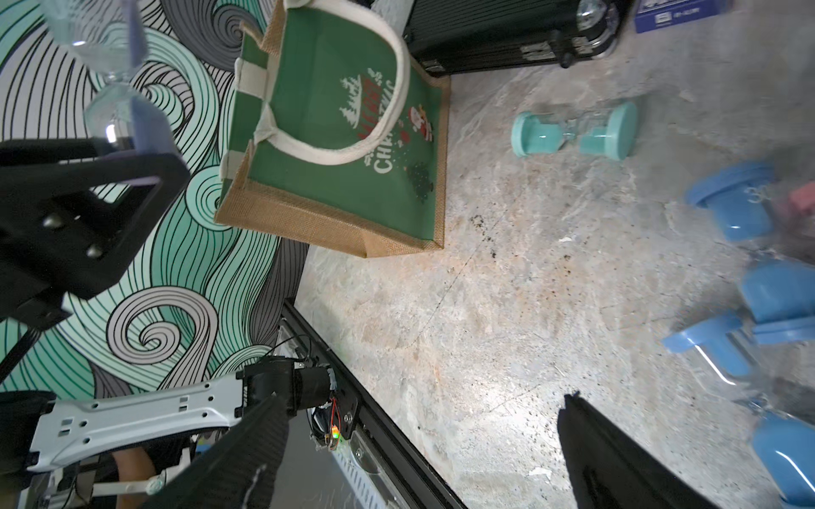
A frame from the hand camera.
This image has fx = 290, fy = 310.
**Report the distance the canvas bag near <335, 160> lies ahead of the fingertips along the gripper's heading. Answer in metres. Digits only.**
0.198

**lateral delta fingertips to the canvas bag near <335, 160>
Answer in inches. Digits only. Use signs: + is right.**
-2.8

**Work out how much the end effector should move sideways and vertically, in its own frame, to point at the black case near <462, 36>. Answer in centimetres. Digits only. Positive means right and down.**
(+5.6, -15.2)

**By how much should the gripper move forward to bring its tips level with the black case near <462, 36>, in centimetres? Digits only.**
36.1

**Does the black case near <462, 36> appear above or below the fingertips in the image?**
above

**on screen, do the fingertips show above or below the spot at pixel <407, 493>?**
above

